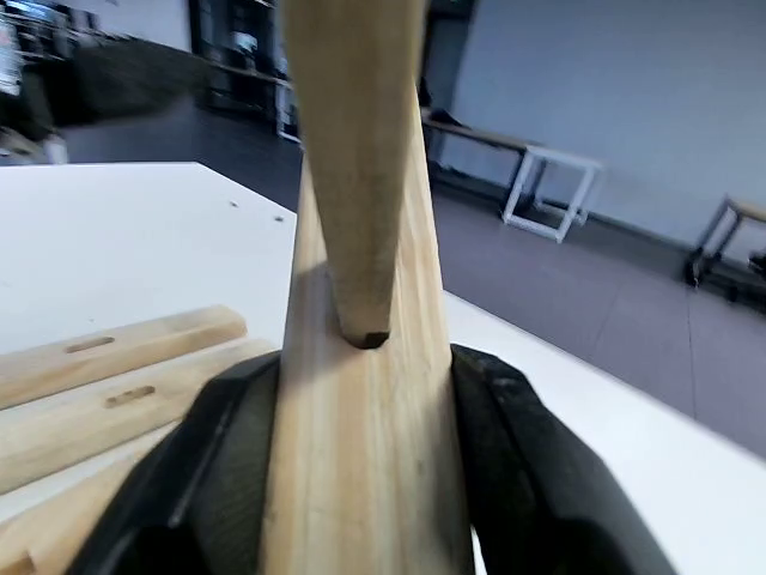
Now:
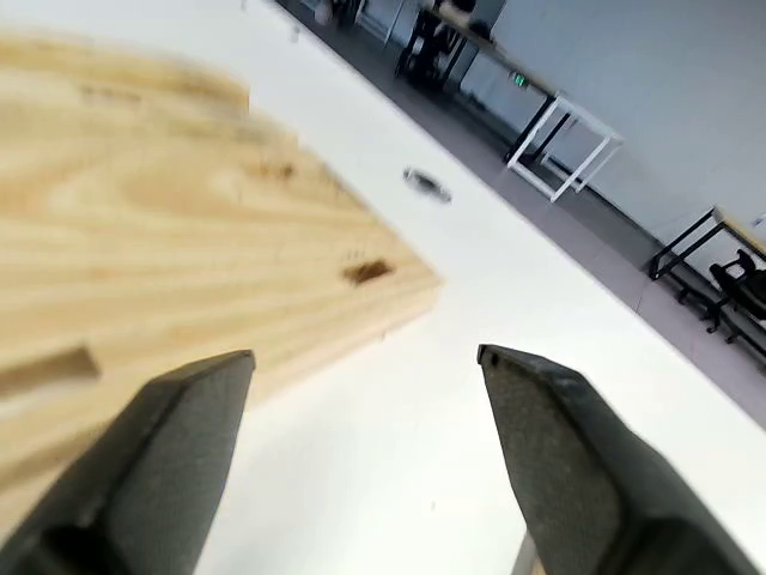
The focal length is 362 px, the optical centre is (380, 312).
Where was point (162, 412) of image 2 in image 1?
on the gripper
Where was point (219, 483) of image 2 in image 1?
on the gripper
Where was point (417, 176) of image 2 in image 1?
hidden
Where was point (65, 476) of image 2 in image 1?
on the gripper
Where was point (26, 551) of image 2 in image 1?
on the gripper
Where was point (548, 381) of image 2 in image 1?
on the gripper
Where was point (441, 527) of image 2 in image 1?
out of view
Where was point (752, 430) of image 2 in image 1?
out of view
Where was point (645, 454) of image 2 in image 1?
on the gripper
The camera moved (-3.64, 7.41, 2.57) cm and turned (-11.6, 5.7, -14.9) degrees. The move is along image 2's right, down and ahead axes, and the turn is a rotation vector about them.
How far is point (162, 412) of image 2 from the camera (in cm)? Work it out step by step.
Same point in image 1: it moves with the camera, so can't triangulate
Depth by eye ~ 6.2 cm
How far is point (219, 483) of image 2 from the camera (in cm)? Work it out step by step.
Same point in image 1: it moves with the camera, so can't triangulate
Depth by eye ~ 8.3 cm
